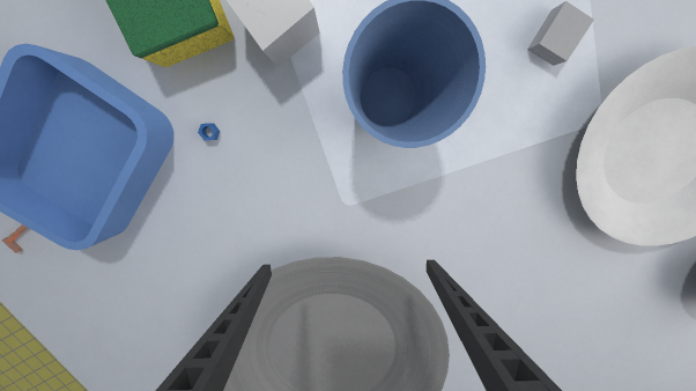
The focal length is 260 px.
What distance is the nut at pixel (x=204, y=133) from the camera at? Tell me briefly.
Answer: 0.207m.
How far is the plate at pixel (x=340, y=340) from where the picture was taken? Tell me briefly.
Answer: It's about 0.251m away.
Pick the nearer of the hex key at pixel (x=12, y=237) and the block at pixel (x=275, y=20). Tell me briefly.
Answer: the block
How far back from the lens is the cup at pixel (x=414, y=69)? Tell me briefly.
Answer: I'd say 0.187m.
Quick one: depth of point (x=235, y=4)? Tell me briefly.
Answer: I'd estimate 0.156m.
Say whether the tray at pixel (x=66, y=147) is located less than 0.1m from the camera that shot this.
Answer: No
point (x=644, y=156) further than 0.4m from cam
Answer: No
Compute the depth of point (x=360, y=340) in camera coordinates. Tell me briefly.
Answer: It's roughly 0.251m from the lens.
